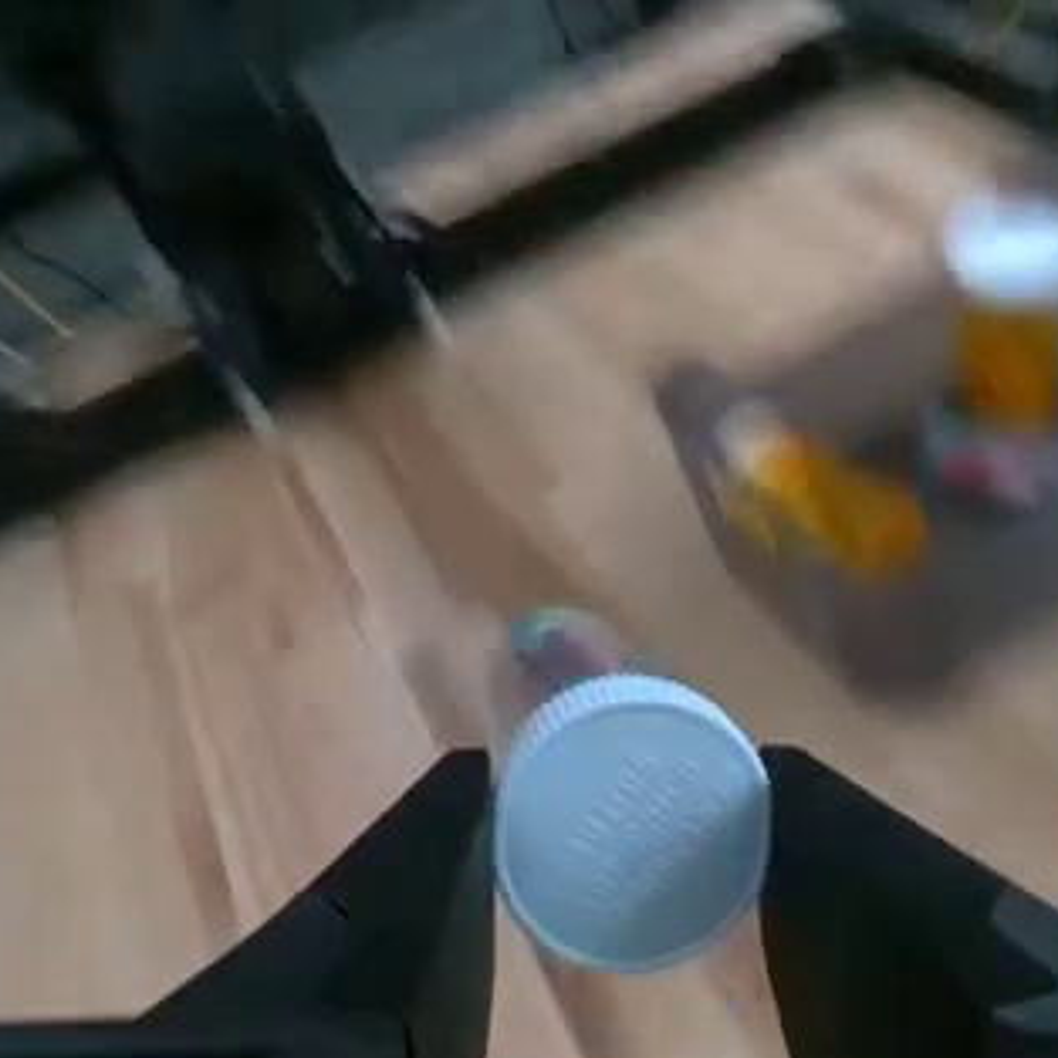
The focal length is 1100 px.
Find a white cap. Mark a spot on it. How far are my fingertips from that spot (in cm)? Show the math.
Where the fingertips would meet: pixel (641, 793), depth ≈ 10.9 cm
White cap: pixel (633, 809), depth ≈ 9.7 cm
Forward = object depth - fingertip depth = 9.7 - 10.9 = -1.2 cm
Right of the fingertips ≈ -0.2 cm
Down from the fingertips ≈ -0.1 cm
Straight-line distance = √(forward² + right² + down²) = √((-1.2)² + (-0.2)² + (-0.1)²) = 1.2 cm
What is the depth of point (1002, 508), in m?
0.408
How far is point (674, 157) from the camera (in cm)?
62.8
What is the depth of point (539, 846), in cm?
9.7
